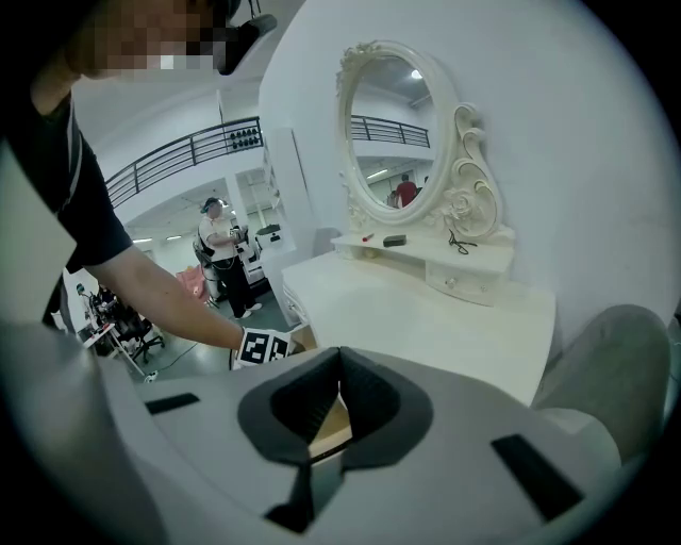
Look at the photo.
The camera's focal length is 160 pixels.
Relative to the camera, pixel column 288, row 349 sits at a depth of 0.9 feet.
Pixel column 411, row 333 lies at roughly 0.9 feet from the camera.
Relative to the camera, pixel column 463, row 200 sits at a depth of 1.0 feet.
Pixel column 273, row 244 appears at a camera distance of 8.3 feet.
Comparing pixel column 259, row 193 with pixel column 292, row 245, the nearer to the camera is pixel column 292, row 245.
From the viewpoint of this photo, pixel column 202, row 172 is 7.7 feet away.
